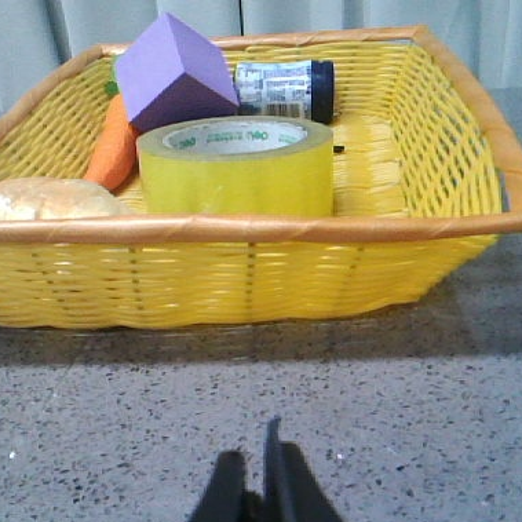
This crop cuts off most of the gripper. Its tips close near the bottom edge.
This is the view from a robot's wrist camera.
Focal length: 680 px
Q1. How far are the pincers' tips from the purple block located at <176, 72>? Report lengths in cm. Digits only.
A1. 39.8

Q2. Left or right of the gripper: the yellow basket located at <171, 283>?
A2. left

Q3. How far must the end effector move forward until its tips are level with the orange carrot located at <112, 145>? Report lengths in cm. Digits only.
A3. 38.3

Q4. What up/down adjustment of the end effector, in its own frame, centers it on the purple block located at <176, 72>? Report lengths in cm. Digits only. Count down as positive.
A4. -6.3

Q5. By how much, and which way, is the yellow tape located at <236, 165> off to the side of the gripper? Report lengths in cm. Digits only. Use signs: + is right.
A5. -1.1

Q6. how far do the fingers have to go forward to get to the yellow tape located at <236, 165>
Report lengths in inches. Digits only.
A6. 9.6

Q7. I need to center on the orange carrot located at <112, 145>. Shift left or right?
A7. left

